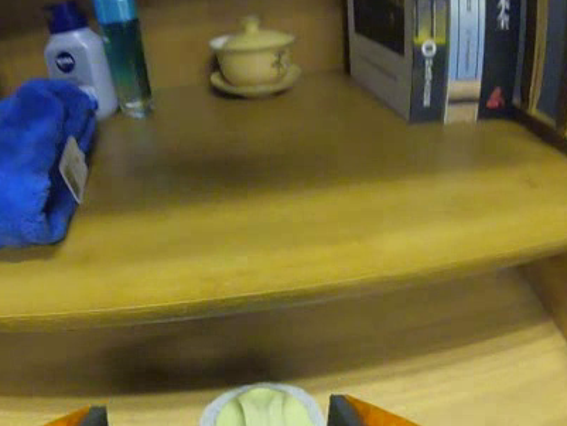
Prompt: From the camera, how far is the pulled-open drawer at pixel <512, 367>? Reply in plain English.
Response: In this image, the depth of the pulled-open drawer at pixel <512, 367> is roughly 11.7 in.

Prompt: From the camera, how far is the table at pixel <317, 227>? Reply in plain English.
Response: In this image, the depth of the table at pixel <317, 227> is roughly 10.2 in.

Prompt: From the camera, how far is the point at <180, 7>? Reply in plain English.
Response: In this image, the depth of the point at <180, 7> is roughly 17.8 in.

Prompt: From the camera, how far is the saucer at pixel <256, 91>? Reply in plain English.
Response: In this image, the depth of the saucer at pixel <256, 91> is roughly 17.1 in.

